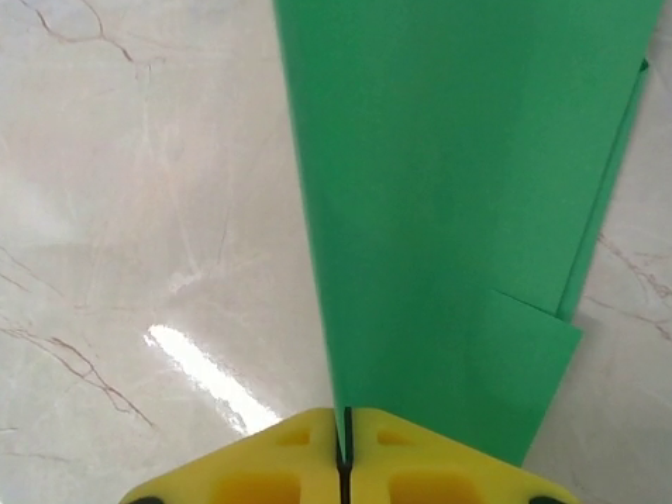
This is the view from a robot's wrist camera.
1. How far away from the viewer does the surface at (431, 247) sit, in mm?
101 mm
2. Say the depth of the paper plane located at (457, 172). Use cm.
10.0 cm
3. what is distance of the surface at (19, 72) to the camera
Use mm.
136 mm
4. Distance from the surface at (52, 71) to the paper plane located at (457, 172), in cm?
10.1 cm
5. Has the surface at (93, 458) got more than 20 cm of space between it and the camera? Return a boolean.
false
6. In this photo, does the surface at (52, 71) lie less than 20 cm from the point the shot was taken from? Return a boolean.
true
